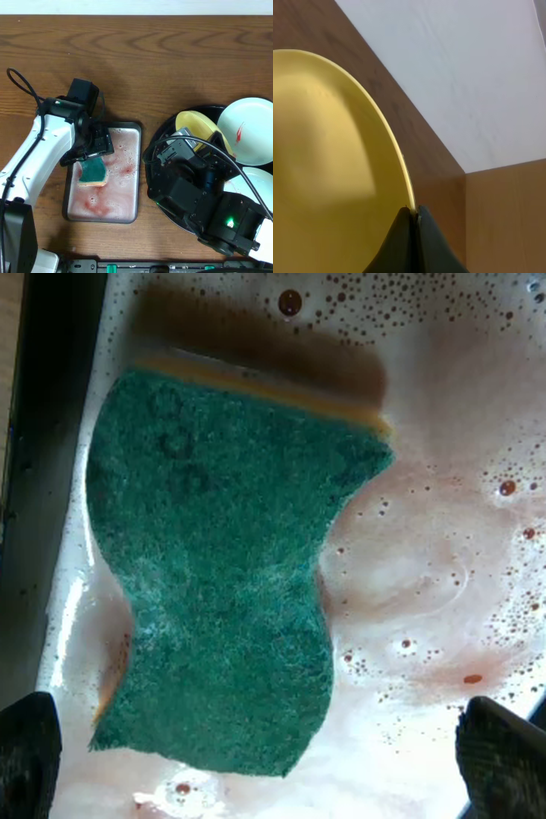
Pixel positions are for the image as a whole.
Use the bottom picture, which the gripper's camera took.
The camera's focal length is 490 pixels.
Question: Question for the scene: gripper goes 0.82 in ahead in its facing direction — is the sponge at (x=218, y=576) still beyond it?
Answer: yep

